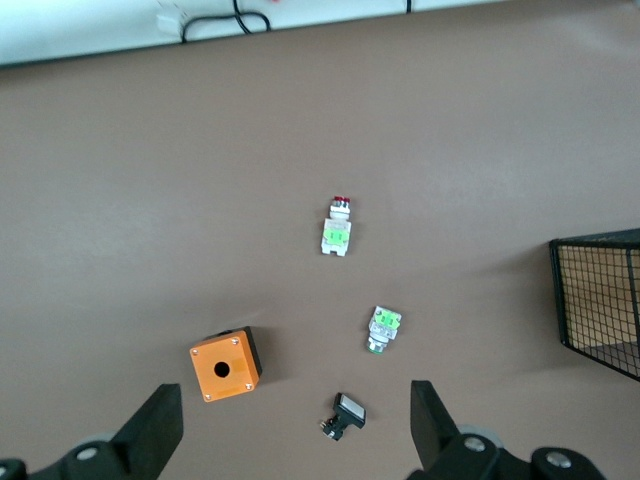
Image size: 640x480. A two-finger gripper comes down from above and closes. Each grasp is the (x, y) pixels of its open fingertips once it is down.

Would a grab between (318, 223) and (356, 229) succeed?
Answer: Yes

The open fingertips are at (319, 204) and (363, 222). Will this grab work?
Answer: Yes

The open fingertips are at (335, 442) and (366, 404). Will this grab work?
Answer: Yes

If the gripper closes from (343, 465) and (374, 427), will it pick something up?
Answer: No

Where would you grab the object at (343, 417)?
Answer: [[315, 418], [371, 416]]

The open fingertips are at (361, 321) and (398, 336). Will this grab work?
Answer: Yes

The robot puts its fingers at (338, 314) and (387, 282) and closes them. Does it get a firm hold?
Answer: No

